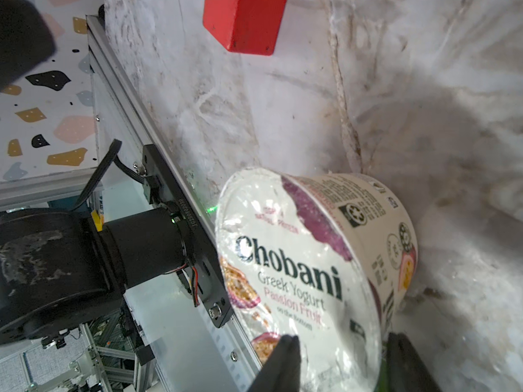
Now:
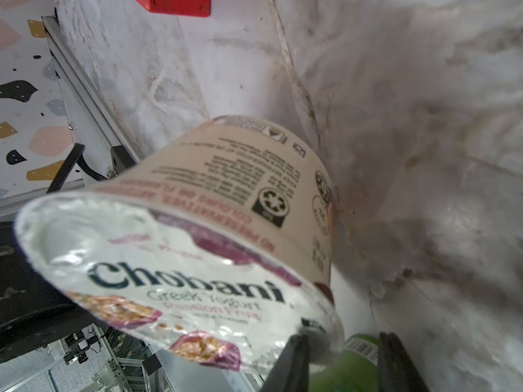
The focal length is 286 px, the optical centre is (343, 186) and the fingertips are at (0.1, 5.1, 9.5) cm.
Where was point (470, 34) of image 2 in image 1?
[500, 117]
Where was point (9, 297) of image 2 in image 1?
[58, 278]
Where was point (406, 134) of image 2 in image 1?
[440, 181]
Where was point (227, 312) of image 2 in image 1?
[301, 311]
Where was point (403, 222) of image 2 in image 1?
[429, 249]
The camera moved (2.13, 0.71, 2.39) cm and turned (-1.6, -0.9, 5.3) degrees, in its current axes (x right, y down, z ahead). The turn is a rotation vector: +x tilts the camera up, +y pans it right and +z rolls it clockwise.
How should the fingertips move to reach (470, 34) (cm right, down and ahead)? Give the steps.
Same point in image 1: (500, 117)
Lens distortion: small
Corrected for the turn = (500, 117) rotated by (1.6, 0.9, -5.3) degrees = (500, 93)
Parallax in y = 93 - 34 = 59 px
Pixels from centre = 93 - 186 = -93 px
Depth = (focal length * move down - pixels from centre * move ahead) / parallax = (286 * 0.71 - (-93) * 2.39) / 59 = (203.06 - (-222.27)) / 59 = 425.33 / 59 = 7.2 cm
Right of the camera: about 3.2 cm
Down from the camera: about -3.6 cm
Offset = (right, down, depth) - fingertips = (3.2, -3.6, 7.2) - (0.1, 5.1, 9.5) = (3.1, -8.7, -2.3) cm
If I closed now, would that point be between the fingertips? no
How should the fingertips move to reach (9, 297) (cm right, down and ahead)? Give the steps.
Same point in image 1: (58, 278)
Lens distortion: small
Corrected for the turn = (58, 278) rotated by (1.6, 0.9, -5.3) degrees = (79, 293)
Parallax in x = 79 - 9 = 70 px
Pixels from centre = 79 - 343 = -264 px
Depth = (focal length * move right - pixels from centre * move ahead) / parallax = (286 * 2.13 - (-264) * 2.39) / 70 = (609.18 - (-630.96)) / 70 = 1240.14 / 70 = 17.7 cm
Right of the camera: about -20.7 cm
Down from the camera: about 6.4 cm
Offset = (right, down, depth) - fingertips = (-20.7, 6.4, 17.7) - (0.1, 5.1, 9.5) = (-20.8, 1.3, 8.2) cm
If I closed now, would that point be between the fingertips? no
